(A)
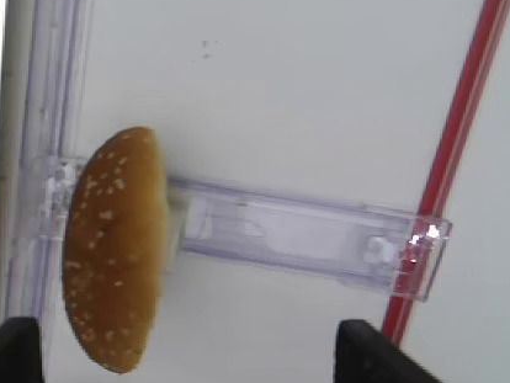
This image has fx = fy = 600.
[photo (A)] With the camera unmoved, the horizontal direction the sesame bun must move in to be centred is right.
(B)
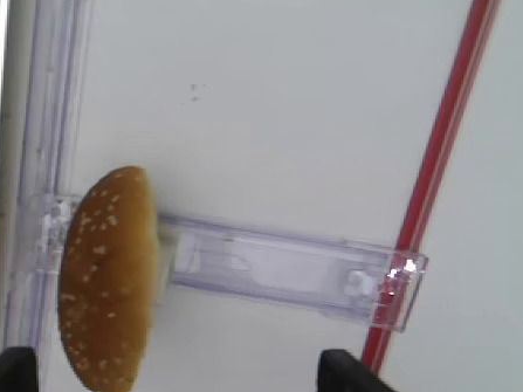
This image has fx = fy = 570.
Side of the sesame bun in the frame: left.
